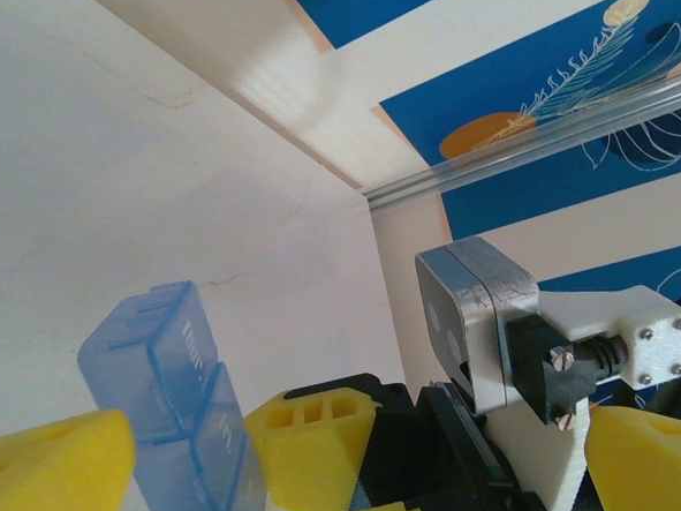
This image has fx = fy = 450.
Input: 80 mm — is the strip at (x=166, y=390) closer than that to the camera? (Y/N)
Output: N
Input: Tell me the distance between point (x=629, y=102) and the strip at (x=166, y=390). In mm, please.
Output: About 836 mm.
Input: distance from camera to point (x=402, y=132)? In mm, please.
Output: Approximately 706 mm.
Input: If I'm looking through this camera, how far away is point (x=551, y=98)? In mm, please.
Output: Close to 689 mm.
